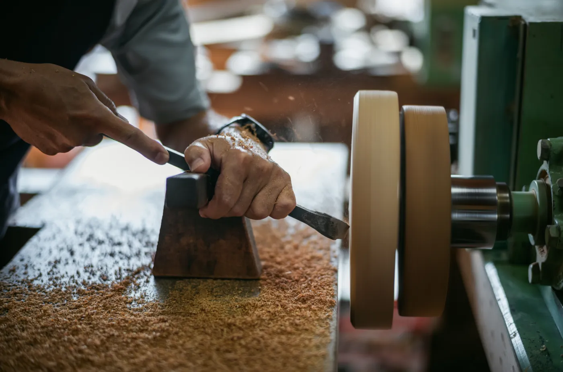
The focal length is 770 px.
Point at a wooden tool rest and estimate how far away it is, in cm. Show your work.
Position in the image: (202, 236)
Edges: (166, 180), (240, 279)
Apparent size = √((240 - 166)² + (279 - 180)²) = 124 px
Physical size ≈ 12.8 cm
Depth = focal length · physical size / apparent size = 770 · 12.8 / 124 = 79.5 cm
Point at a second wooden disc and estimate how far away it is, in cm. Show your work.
Position in the image: (424, 212)
Edges: (423, 315), (426, 107)
Apparent size = √((426 - 423)² + (315 - 107)²) = 208 px
Physical size ≈ 19.8 cm
Depth = focal length · physical size / apparent size = 770 · 19.8 / 208 = 73.3 cm
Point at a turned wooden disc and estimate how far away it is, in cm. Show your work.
Position in the image: (375, 207)
Edges: (371, 327), (377, 90)
Apparent size = √((377 - 371)² + (327 - 90)²) = 237 px
Physical size ≈ 21.9 cm
Depth = focal length · physical size / apparent size = 770 · 21.9 / 237 = 71.2 cm
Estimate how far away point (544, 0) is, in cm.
91.6
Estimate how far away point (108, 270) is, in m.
0.829
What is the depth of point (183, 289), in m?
0.789
